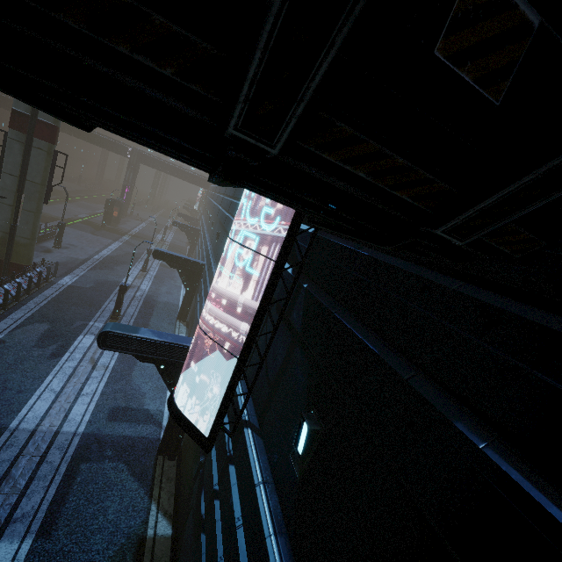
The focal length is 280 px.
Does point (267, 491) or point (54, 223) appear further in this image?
point (54, 223)

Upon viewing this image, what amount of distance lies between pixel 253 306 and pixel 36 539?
27.2ft

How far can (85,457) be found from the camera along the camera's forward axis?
384 inches

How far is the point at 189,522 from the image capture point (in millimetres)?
7867

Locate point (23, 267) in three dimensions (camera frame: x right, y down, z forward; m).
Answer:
(-16.84, -0.89, 18.36)

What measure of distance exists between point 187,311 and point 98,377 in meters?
8.64

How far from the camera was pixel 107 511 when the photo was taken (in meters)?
8.52

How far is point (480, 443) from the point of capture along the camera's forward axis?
6.35 ft

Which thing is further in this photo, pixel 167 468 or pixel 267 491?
pixel 167 468

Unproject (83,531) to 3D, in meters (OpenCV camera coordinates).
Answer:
(-5.53, 7.03, 7.88)

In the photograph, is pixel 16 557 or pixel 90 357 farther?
pixel 90 357

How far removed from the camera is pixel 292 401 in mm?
4688

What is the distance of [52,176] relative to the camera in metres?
17.6

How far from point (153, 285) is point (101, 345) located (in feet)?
61.6

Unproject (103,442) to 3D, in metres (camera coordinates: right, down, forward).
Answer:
(-6.64, 6.02, 10.49)

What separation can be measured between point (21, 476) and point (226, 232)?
1326 cm

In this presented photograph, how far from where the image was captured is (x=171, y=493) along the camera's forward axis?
9680 millimetres

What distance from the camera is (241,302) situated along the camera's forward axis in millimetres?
8477

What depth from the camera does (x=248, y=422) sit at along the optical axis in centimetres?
576

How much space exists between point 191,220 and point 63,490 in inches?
1715

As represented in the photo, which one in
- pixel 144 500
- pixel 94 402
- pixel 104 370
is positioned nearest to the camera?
pixel 144 500

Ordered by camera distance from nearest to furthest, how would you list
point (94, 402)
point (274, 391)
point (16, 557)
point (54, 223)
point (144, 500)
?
point (274, 391), point (16, 557), point (144, 500), point (94, 402), point (54, 223)

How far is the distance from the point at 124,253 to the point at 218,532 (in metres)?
32.4
